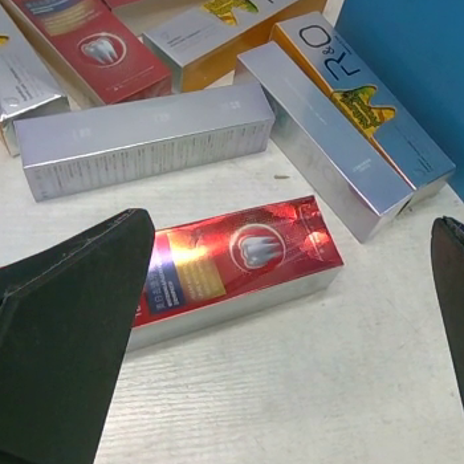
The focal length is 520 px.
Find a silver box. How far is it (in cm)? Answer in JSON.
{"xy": [85, 150], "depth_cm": 32.8}
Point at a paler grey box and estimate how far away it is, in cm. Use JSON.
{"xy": [5, 74], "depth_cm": 34.5}
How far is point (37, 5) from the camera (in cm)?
39.0
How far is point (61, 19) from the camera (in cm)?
39.0
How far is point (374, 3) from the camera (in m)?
0.425
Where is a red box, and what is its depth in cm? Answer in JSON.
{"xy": [108, 68], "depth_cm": 37.2}
